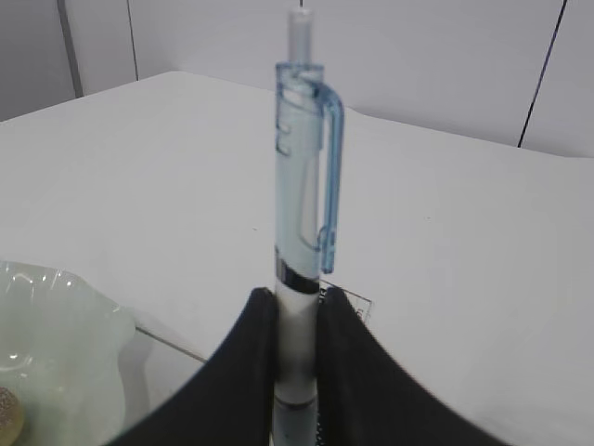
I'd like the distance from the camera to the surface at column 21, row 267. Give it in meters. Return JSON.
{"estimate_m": 0.327}
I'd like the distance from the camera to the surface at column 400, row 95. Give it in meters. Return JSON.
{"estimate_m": 0.777}
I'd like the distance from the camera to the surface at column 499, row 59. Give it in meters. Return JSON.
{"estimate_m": 0.679}
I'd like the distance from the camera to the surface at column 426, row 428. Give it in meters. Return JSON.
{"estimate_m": 0.062}
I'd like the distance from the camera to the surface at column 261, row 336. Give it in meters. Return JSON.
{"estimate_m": 0.090}
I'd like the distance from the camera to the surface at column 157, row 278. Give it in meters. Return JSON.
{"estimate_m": 0.404}
